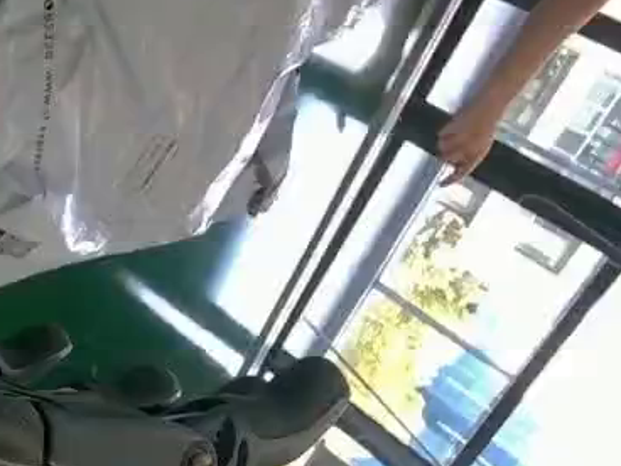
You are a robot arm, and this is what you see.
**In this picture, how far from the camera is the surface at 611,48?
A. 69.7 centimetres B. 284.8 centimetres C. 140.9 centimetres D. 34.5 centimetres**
B. 284.8 centimetres

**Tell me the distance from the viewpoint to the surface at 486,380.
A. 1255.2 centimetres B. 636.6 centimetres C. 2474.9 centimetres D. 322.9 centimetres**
D. 322.9 centimetres

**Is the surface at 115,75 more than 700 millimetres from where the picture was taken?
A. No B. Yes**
A. No

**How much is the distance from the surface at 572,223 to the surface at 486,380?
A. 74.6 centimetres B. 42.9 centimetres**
A. 74.6 centimetres

